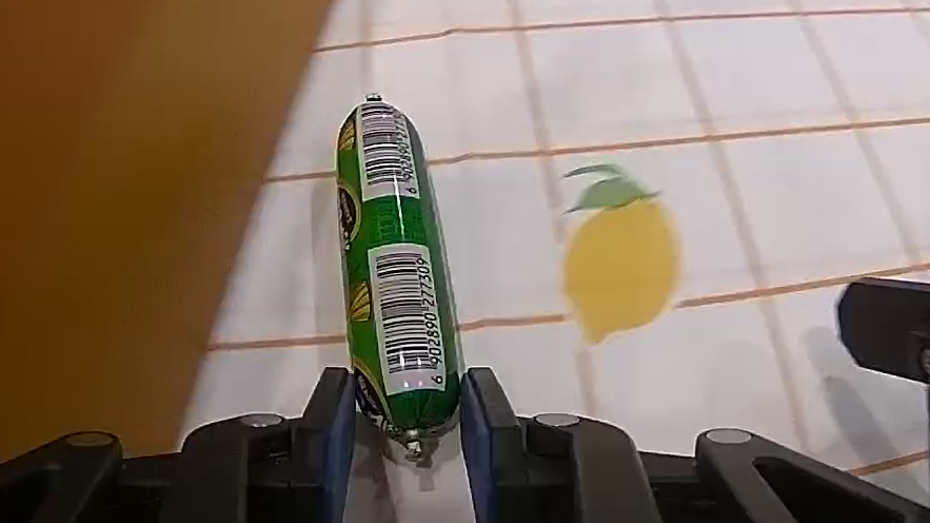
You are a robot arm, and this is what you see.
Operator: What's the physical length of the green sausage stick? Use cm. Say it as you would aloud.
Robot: eight centimetres
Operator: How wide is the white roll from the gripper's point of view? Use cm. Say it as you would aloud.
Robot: white roll not found
